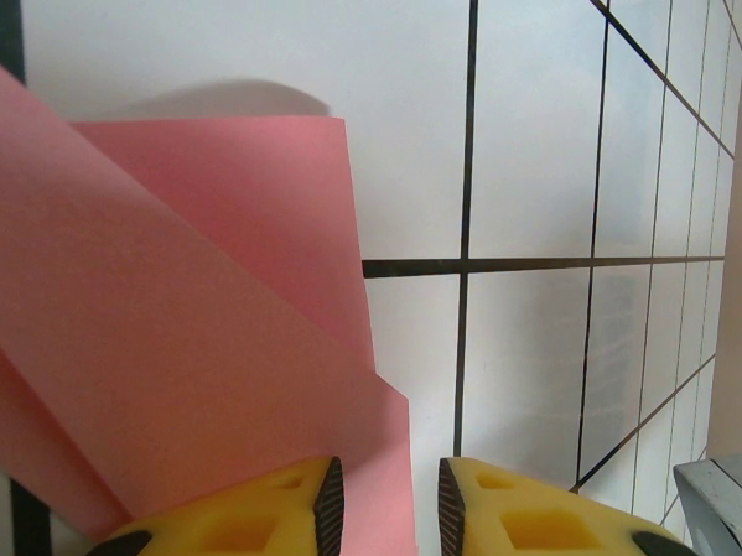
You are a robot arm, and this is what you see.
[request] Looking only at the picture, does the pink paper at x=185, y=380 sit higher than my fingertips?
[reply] yes
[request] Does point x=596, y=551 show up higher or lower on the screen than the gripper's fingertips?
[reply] lower
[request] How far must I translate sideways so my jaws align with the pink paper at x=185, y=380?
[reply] 1.2 in to the left
